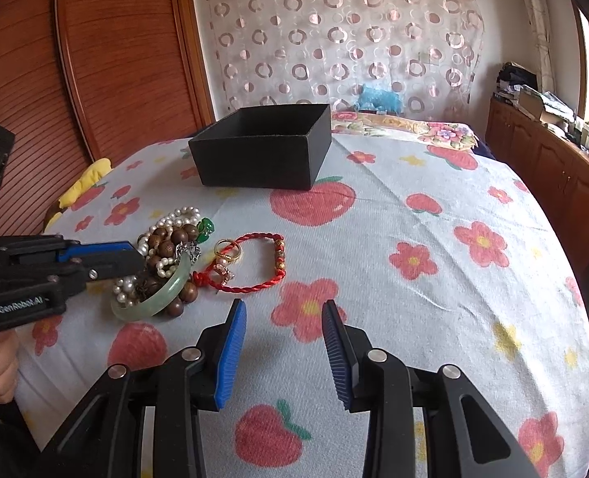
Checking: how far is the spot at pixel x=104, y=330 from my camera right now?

approximately 13.9 centimetres

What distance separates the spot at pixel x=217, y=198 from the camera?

approximately 24.9 centimetres

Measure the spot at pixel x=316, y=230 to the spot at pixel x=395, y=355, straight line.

approximately 11.2 centimetres

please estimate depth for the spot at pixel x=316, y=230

approximately 19.8 centimetres

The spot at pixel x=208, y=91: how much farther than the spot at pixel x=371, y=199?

approximately 179.2 centimetres

